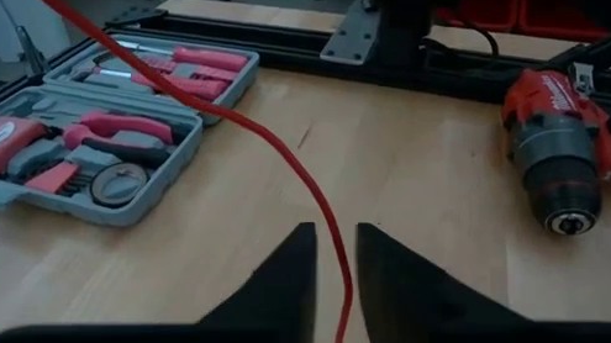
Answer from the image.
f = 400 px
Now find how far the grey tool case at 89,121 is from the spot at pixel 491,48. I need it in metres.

0.440 metres

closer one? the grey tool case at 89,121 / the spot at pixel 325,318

The spot at pixel 325,318

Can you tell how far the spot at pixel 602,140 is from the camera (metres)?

0.294 metres

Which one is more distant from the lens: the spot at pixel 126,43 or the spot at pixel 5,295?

The spot at pixel 126,43

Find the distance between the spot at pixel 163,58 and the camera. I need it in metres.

0.449 metres

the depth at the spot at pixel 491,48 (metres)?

0.470 metres

